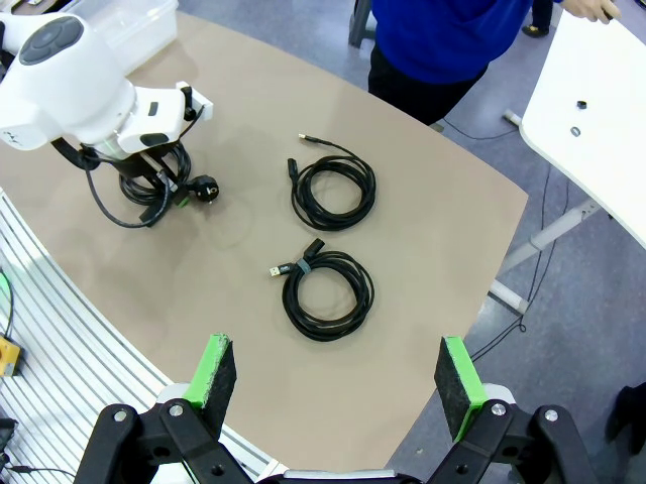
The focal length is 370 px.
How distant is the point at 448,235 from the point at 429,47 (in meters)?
0.406

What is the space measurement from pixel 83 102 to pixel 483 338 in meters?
1.547

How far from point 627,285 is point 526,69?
1.544 m

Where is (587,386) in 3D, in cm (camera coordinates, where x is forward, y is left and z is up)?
(134.1, -127.5, -65.5)

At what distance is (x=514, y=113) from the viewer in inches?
72.27

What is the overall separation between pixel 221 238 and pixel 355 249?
20.4cm

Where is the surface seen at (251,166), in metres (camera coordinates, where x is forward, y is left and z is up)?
(0.584, 0.119, 0.139)

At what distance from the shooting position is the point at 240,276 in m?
0.523

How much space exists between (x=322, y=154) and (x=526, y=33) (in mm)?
2670

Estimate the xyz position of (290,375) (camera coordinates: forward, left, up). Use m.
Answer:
(0.481, 0.046, -0.171)

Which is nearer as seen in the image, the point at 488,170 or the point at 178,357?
the point at 178,357

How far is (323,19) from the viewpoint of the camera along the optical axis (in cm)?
202.4

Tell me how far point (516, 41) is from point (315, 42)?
149.8 centimetres

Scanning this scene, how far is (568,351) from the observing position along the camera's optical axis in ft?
4.583

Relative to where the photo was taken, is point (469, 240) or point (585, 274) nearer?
point (469, 240)

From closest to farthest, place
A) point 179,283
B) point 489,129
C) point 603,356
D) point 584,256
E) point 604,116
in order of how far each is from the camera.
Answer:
point 179,283, point 604,116, point 603,356, point 584,256, point 489,129

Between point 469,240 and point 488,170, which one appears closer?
point 469,240

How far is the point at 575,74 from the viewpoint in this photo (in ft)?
2.527

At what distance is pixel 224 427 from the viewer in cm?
57.1

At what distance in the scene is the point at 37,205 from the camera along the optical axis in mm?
540

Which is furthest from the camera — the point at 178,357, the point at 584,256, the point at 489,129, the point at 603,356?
the point at 489,129

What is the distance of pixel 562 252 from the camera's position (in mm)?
1560

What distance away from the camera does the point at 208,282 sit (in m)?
0.517
